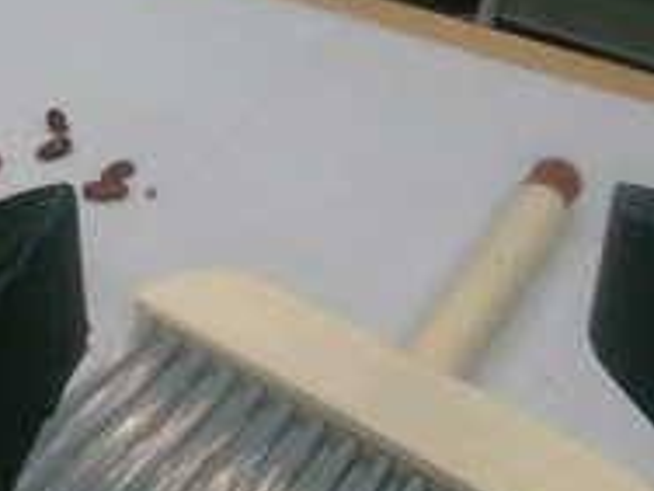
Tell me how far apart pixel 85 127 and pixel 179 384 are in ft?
0.498

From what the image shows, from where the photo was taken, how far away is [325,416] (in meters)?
0.220

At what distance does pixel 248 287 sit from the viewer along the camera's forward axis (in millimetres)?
256

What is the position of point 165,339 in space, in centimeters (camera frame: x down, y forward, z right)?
(2.9, 23.6, -5.1)

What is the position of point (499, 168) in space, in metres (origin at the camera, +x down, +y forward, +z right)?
(-0.035, 0.348, 0.078)

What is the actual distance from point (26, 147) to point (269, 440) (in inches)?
6.74

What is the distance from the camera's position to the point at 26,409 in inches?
3.09

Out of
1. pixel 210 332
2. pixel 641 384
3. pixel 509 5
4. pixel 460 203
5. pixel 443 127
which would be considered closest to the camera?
pixel 641 384

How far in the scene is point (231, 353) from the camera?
0.231 metres

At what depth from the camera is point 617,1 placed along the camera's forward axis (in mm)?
1597

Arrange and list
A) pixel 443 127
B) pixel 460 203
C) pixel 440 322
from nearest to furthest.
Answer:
pixel 440 322 → pixel 460 203 → pixel 443 127

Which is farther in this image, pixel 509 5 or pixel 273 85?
pixel 509 5

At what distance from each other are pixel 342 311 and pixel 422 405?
4.8cm

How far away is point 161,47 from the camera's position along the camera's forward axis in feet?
1.294

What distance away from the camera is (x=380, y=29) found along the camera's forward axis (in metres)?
0.453

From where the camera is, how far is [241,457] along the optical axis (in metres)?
0.208

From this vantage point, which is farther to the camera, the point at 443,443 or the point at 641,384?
the point at 443,443

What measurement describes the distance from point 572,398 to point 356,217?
10.6 cm

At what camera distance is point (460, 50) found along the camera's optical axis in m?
0.445

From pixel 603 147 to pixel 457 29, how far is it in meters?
0.178

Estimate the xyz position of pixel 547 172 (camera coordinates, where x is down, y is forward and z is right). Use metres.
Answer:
(-0.031, 0.326, 0.093)

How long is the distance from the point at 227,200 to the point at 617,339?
0.220m

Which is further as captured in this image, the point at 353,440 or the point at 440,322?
the point at 440,322
